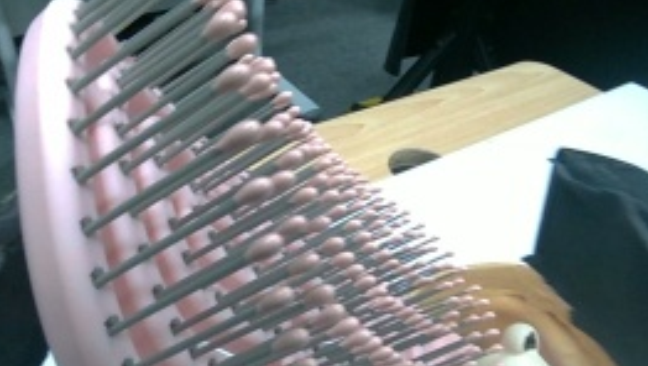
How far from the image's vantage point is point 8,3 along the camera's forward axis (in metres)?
1.29

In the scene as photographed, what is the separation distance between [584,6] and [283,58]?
0.98 meters

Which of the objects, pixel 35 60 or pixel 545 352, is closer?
pixel 35 60

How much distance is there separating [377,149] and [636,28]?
0.93 metres

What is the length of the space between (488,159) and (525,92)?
0.523 ft

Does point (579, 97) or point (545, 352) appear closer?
point (545, 352)

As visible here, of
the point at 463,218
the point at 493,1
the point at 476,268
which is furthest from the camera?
the point at 493,1

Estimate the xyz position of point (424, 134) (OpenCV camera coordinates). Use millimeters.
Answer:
(80, -39, 445)

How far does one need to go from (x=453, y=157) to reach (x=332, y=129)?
0.10 m

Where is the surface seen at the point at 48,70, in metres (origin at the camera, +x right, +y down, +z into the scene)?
(-0.028, -0.011, 0.052)

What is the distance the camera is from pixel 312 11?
2235 millimetres

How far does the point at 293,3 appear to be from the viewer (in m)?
2.28

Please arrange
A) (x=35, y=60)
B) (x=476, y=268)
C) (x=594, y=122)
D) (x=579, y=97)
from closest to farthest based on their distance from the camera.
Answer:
(x=35, y=60)
(x=476, y=268)
(x=594, y=122)
(x=579, y=97)

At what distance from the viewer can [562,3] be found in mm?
1247

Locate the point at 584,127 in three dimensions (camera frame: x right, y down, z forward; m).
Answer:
(0.206, -0.044, 0.446)

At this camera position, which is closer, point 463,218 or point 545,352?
point 545,352

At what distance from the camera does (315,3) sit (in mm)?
2301

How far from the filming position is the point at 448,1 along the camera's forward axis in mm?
1386

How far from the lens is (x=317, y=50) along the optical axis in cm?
195.0

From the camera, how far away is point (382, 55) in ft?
6.43

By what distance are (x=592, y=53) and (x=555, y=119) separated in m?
0.87

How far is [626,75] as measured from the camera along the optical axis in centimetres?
113.5

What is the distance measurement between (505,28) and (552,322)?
1346mm
